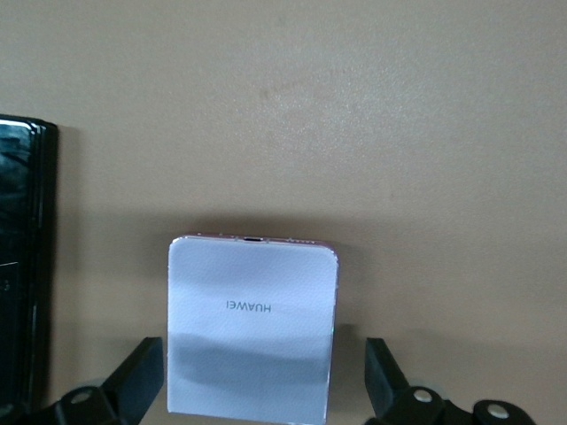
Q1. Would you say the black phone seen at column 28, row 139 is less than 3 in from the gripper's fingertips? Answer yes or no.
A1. no

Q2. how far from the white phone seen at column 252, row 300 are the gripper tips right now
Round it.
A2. roughly 0.03 m

